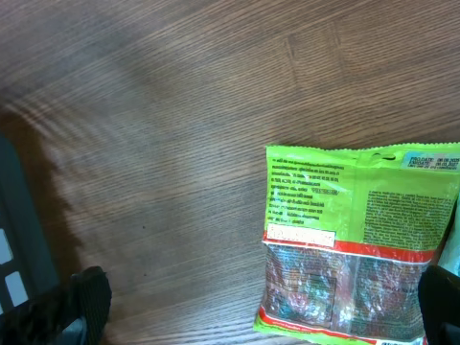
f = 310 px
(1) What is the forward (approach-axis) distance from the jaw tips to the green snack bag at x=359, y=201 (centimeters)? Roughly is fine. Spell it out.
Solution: Twelve centimetres.
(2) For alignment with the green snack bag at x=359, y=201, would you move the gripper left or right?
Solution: Right.
